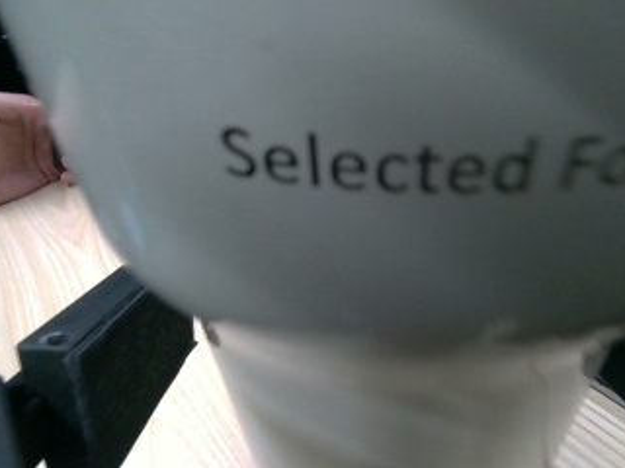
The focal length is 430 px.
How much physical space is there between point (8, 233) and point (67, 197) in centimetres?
5.7

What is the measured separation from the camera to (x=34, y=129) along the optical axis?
1.254ft

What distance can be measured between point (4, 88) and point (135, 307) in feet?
1.296

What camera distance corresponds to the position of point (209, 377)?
213mm

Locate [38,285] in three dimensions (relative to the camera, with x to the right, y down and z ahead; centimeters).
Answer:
(-17.7, 3.4, 28.6)

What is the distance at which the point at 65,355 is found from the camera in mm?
59

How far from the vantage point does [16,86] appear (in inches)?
14.70

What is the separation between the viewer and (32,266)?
0.305 m

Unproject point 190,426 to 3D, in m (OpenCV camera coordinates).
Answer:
(-0.054, 0.086, 0.192)

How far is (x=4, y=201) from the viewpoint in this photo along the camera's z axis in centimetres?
38.6

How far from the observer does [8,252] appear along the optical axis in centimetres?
32.3

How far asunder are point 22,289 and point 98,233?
0.221 ft

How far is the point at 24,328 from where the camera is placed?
0.253 m

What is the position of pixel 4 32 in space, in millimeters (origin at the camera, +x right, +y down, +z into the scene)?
(-235, -155, 340)

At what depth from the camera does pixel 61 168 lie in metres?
0.410
